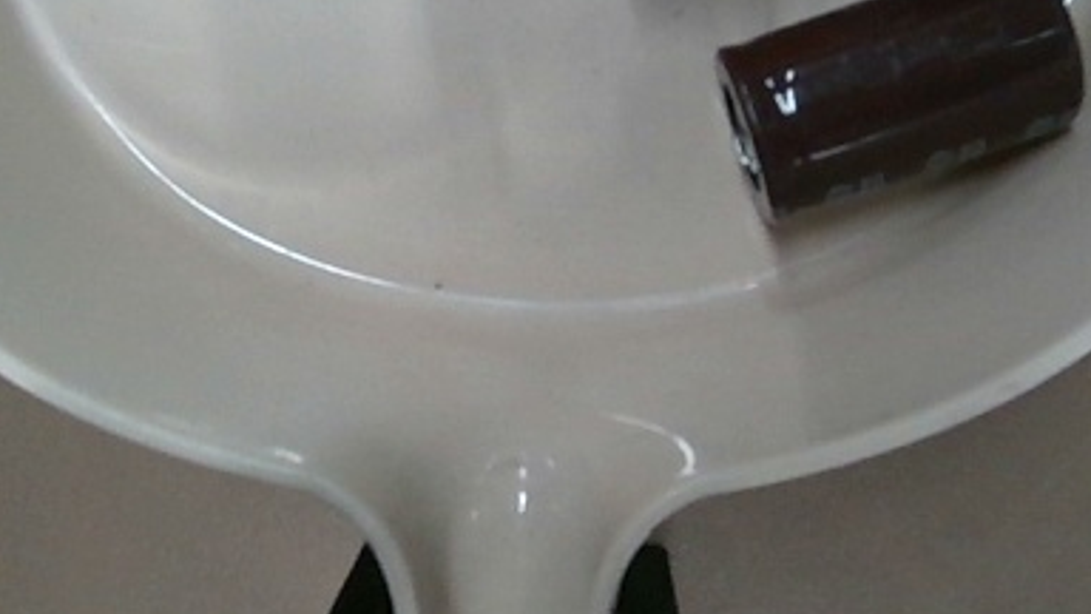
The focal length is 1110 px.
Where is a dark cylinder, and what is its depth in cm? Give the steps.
Pixel: (907, 92)
Opposite edges: (734, 143), (1074, 30)
Apparent size = sqrt((1074 - 734)^2 + (143 - 30)^2) = 358 px
Physical size ≈ 6.0 cm
Depth = focal length * physical size / apparent size = 1110 * 6.0 / 358 = 18.6 cm
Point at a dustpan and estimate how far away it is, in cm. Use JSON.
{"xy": [515, 163], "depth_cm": 21.5}
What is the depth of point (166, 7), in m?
0.21
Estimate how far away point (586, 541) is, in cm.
15.8
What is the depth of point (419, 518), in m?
0.16
